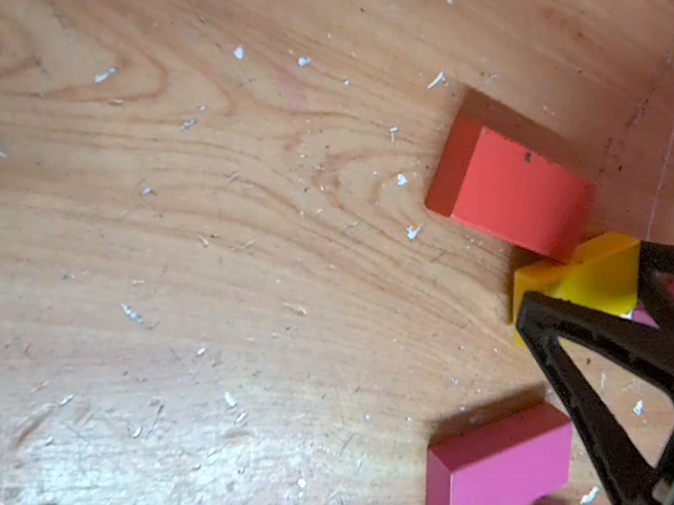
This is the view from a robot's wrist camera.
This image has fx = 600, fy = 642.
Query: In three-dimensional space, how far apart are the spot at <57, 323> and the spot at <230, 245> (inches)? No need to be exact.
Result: 2 inches
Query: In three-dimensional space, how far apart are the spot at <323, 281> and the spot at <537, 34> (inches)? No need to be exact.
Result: 4 inches
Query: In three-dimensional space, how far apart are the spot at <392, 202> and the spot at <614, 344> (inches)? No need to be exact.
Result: 3 inches
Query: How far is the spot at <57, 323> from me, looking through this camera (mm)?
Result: 154 millimetres
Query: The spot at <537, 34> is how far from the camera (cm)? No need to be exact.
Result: 20 centimetres
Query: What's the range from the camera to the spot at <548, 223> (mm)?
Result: 205 millimetres
